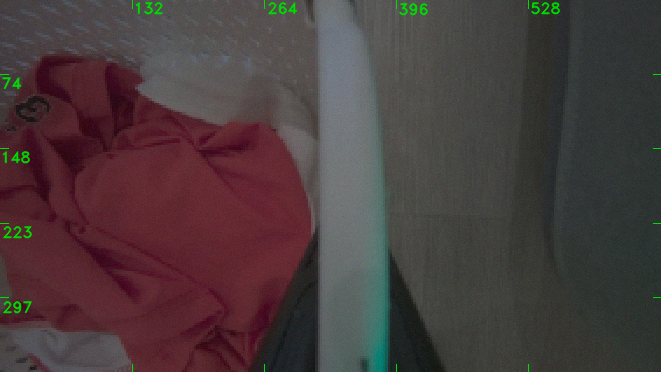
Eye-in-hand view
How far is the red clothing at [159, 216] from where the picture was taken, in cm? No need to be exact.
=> 16
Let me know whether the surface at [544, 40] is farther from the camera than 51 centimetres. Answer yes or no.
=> No
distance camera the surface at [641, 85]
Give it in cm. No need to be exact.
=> 11
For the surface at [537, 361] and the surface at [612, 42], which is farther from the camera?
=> surface at [537, 361]
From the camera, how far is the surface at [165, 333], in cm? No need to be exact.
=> 16
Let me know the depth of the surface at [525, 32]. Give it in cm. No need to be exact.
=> 29
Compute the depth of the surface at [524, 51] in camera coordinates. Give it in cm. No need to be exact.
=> 30
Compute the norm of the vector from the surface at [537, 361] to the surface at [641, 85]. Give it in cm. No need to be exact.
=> 33
